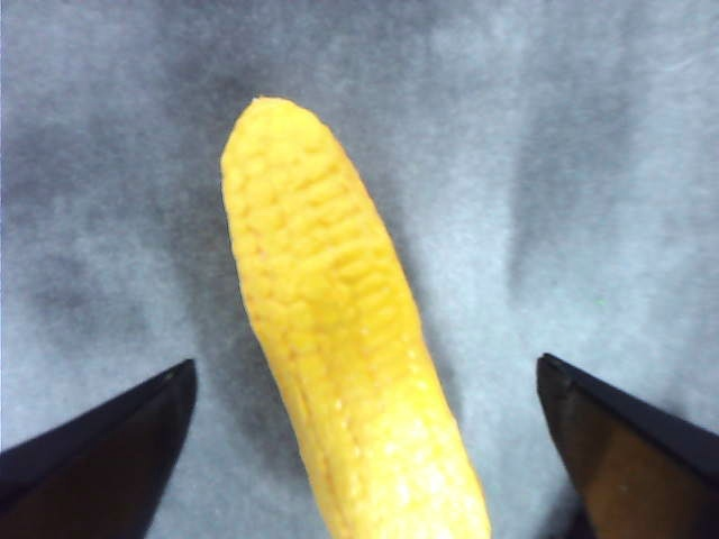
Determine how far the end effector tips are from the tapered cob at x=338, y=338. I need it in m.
0.018

